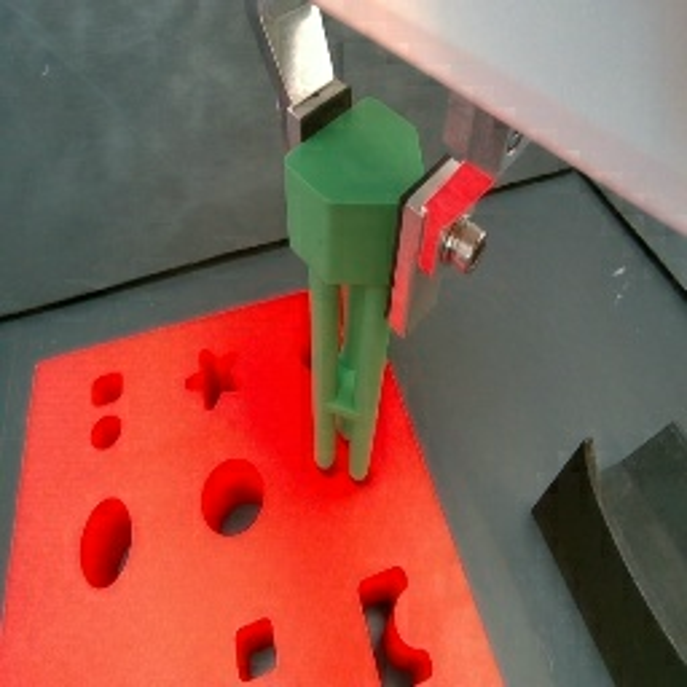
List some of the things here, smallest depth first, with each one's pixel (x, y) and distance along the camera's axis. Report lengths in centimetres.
- black curved block: [615, 535]; 22.6 cm
- red board with holes: [178, 524]; 23.0 cm

